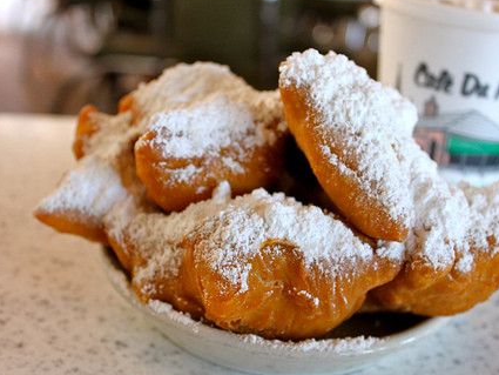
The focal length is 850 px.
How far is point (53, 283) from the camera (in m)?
0.40
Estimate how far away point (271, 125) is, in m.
0.36
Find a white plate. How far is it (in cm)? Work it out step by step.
Position in the image: (275, 352)
Edges: (113, 286), (432, 333)
Apparent size = √((432 − 113)² + (333 − 286)²) = 322 px
Physical size ≈ 12.5 cm
Depth = focal length × physical size / apparent size = 850 × 12.5 / 322 = 33.0 cm
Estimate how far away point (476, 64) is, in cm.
46.8
